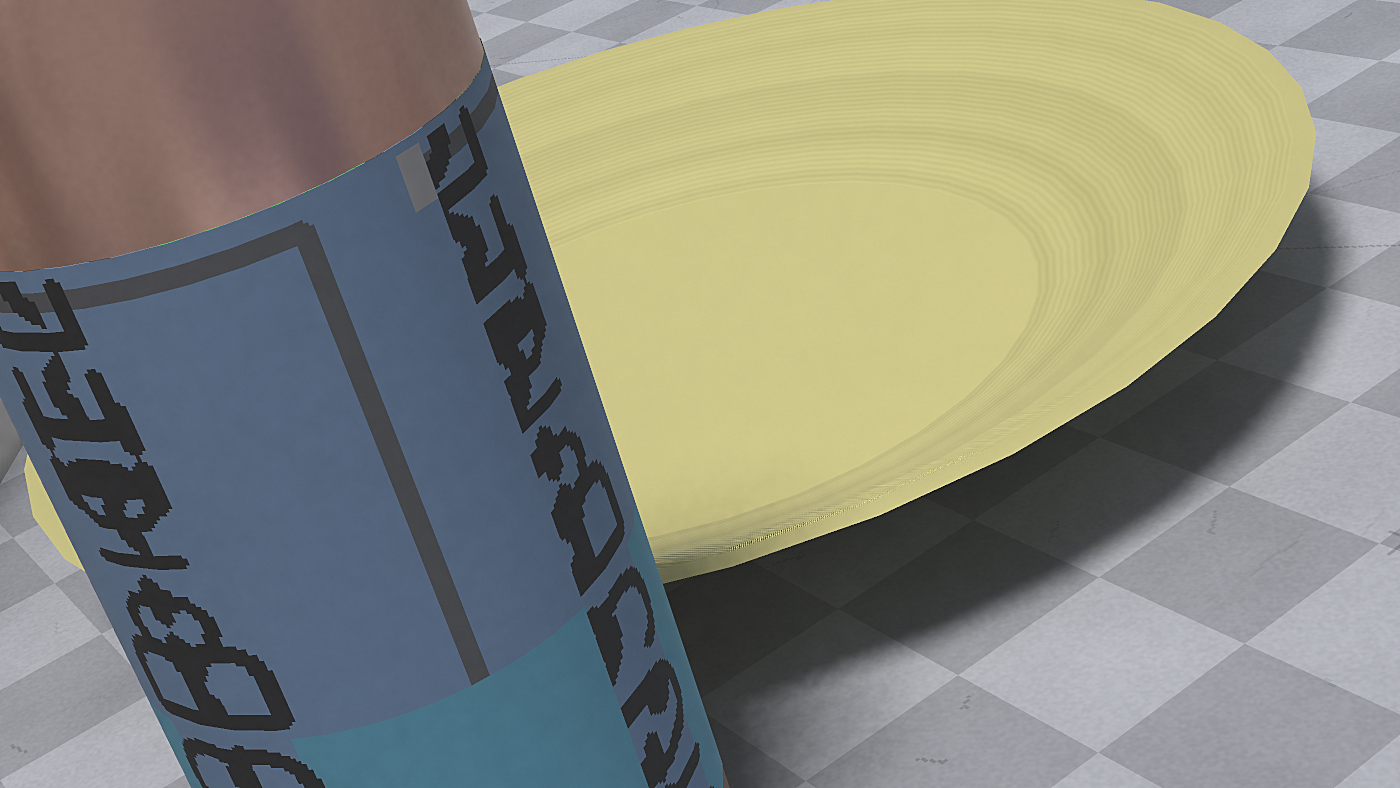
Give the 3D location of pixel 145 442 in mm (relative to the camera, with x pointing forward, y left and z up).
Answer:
(162, 44, -4)

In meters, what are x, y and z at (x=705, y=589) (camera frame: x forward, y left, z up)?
(0.268, -0.001, -0.026)

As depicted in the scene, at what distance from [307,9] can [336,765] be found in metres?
0.066

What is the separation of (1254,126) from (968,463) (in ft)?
0.311

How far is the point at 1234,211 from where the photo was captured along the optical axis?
279mm

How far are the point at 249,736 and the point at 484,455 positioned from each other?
0.033 m

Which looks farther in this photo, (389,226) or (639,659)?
(639,659)

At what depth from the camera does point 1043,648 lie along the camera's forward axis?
0.778ft

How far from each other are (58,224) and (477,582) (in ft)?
0.149

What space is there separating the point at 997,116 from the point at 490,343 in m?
0.202

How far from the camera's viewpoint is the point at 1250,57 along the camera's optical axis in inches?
12.36

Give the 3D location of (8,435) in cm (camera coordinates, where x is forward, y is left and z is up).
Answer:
(36.5, 12.4, -0.7)

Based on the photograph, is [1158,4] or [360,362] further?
[1158,4]

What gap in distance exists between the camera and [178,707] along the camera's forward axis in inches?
7.09

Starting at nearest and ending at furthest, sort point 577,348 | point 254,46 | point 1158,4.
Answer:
1. point 254,46
2. point 577,348
3. point 1158,4

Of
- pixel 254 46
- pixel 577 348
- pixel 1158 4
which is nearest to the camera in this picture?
pixel 254 46

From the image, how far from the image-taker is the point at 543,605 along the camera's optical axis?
177mm

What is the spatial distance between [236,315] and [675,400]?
0.155m

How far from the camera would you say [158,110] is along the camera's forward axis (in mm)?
149

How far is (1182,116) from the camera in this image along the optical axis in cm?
31.7

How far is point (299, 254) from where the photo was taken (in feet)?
0.512

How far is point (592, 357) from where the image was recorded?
32.9cm

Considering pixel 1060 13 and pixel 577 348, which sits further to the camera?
pixel 1060 13
